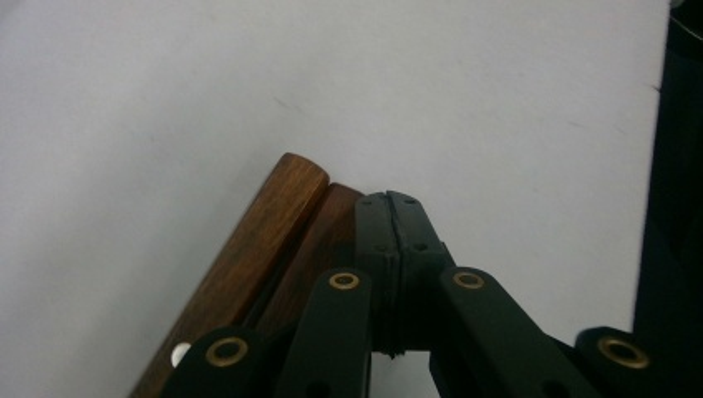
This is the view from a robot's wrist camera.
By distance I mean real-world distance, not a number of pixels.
The direct distance between pixel [281, 121] and pixel [254, 82] works out to 2cm.
From the lens, pixel [281, 121] is about 12cm away.
The distance between the camera and pixel [208, 198] comes out to 11cm.
From the viewpoint of this photo, pixel [254, 53] is 13cm away.
